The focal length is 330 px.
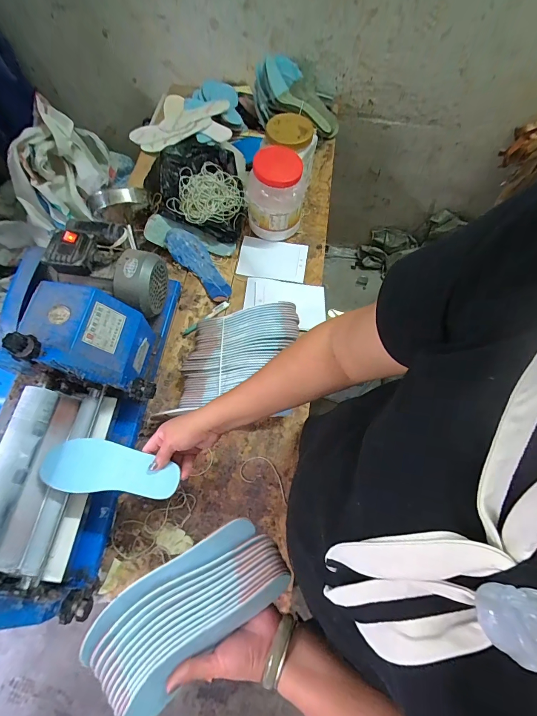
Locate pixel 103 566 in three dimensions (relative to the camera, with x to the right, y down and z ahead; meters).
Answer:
(-0.299, 0.378, 0.606)

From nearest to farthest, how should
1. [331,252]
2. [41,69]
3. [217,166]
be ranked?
[217,166]
[41,69]
[331,252]

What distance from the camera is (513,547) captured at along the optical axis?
15.6cm

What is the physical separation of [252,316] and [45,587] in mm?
587

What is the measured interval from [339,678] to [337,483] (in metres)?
0.201

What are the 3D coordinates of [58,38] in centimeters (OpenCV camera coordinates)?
(-70.1, -106.5, 111.3)

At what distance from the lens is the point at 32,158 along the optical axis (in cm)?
100.8

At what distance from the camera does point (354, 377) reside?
1.367 ft

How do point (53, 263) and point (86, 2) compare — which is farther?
point (86, 2)

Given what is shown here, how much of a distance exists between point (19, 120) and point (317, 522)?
63.62 inches

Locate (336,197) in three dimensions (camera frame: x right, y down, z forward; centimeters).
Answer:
(28.0, -66.2, 137.7)

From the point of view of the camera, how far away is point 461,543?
0.164m

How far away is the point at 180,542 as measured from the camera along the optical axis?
0.630 metres

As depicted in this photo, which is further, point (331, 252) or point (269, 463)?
point (331, 252)

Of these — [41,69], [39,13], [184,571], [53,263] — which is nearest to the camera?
[184,571]

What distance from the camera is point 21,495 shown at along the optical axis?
1.702 ft

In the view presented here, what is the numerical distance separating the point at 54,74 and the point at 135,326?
1224mm

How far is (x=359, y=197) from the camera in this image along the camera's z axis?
137.8cm

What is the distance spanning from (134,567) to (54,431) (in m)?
0.289

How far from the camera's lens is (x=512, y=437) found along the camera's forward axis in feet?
0.527

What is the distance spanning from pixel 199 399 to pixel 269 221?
48.0 centimetres

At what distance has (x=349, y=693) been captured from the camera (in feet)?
1.070

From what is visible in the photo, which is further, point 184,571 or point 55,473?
point 55,473
